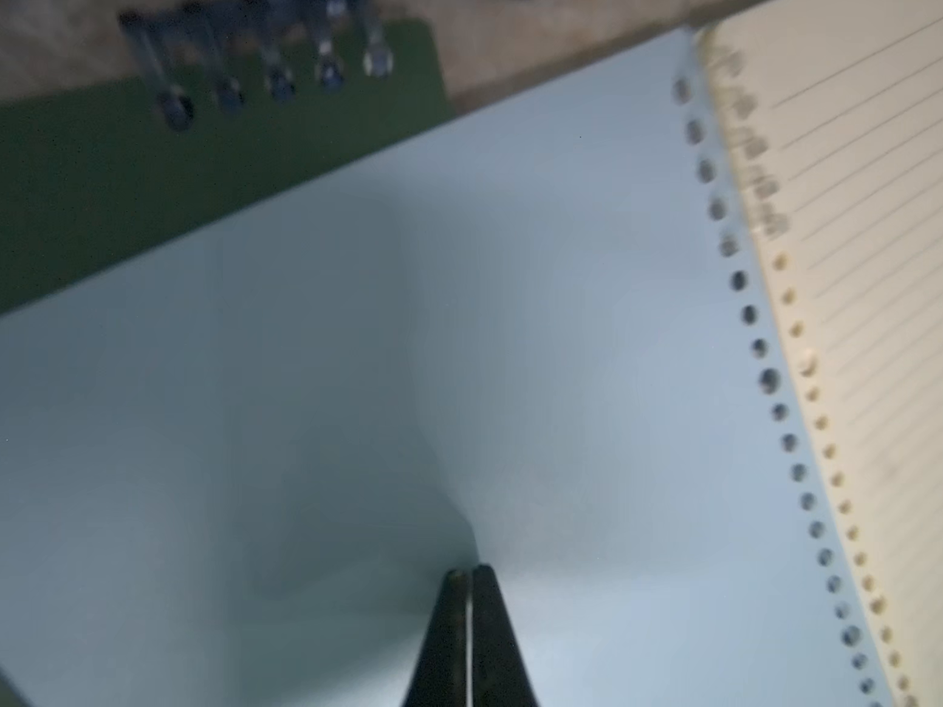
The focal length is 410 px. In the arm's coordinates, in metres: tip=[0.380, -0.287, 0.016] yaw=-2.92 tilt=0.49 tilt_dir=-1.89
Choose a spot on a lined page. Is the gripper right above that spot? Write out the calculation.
Lined page: pixel (886, 85)
Going straight down, the gripper lands at: (468, 577)
Error right in the image: about 0.124 m
Error up in the image: about 0.120 m
Image right, in the arm's axes = (cos(yaw), sin(yaw)) = (cos(-2.92), sin(-2.92)) = (-0.976, -0.220)
Image up, in the arm's axes = (-sin(yaw), cos(yaw)) = (0.220, -0.976)
Move = error right * image right + error up * image up = 0.124 * (-0.976, -0.220) + 0.120 * (0.220, -0.976) = (-0.095, -0.144) m
New position = tip + move = (0.380, -0.287) + (-0.095, -0.144) = (0.285, -0.431) m
Distance to move = sqrt((-0.095)^2 + (-0.144)^2) = 0.173 m
Lined up (within 0.02 m)? 0.173 >= 0.02, so no
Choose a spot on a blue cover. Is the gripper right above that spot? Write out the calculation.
Blue cover: pixel (429, 368)
Going straight down, the gripper lands at: (468, 577)
Error right in the image: about -0.009 m
Error up in the image: about 0.046 m
Image right, in the arm's axes = (cos(yaw), sin(yaw)) = (cos(-2.92), sin(-2.92)) = (-0.976, -0.220)
Image up, in the arm's axes = (-sin(yaw), cos(yaw)) = (0.220, -0.976)
Move = error right * image right + error up * image up = -0.009 * (-0.976, -0.220) + 0.046 * (0.220, -0.976) = (0.019, -0.043) m
New position = tip + move = (0.380, -0.287) + (0.019, -0.043) = (0.399, -0.330) m
Distance to move = sqrt(0.019^2 + (-0.043)^2) = 0.047 m
Lined up (within 0.02 m)? 0.047 >= 0.02, so no
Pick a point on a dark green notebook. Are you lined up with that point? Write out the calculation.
Dark green notebook: pixel (36, 189)
Going straight down, the gripper lands at: (468, 577)
Error right in the image: about -0.078 m
Error up in the image: about 0.078 m
Image right, in the arm's axes = (cos(yaw), sin(yaw)) = (cos(-2.92), sin(-2.92)) = (-0.976, -0.220)
Image up, in the arm's axes = (-sin(yaw), cos(yaw)) = (0.220, -0.976)
Move = error right * image right + error up * image up = -0.078 * (-0.976, -0.220) + 0.078 * (0.220, -0.976) = (0.093, -0.059) m
New position = tip + move = (0.380, -0.287) + (0.093, -0.059) = (0.473, -0.346) m
Distance to move = sqrt(0.093^2 + (-0.059)^2) = 0.110 m
Lined up (within 0.02 m)? 0.110 >= 0.02, so no
